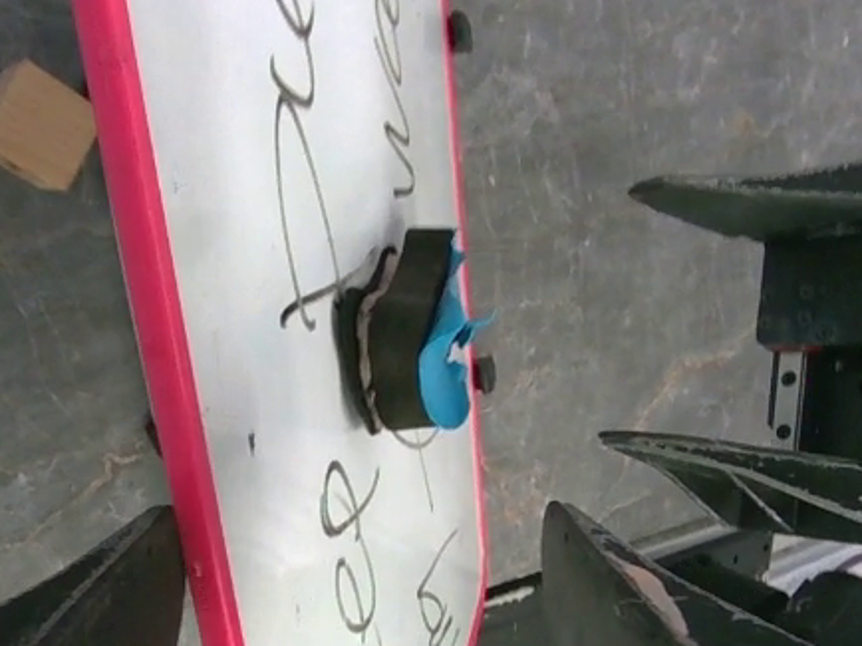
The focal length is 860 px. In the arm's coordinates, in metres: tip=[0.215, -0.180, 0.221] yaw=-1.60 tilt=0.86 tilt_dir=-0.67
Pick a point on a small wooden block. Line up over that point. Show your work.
Small wooden block: pixel (30, 122)
Where the gripper would land: (277, 478)
Offset right in the image ≈ -0.002 m
Offset up in the image ≈ 0.080 m
Image right, in the arm's axes = (cos(yaw), sin(yaw)) = (cos(-1.60), sin(-1.60)) = (-0.029, -1.000)
Image up, in the arm's axes = (-sin(yaw), cos(yaw)) = (1.000, -0.029)
Move = offset right × image right + offset up × image up = -0.002 × (-0.029, -1.000) + 0.080 × (1.000, -0.029) = (0.080, 0.000) m
Target = tip + move = (0.215, -0.180) + (0.080, 0.000) = (0.295, -0.180) m
Distance to move = √(0.080² + 0.000²) = 0.080 m
Lined up already (within 0.02 m)? 0.080 ≥ 0.02, so no
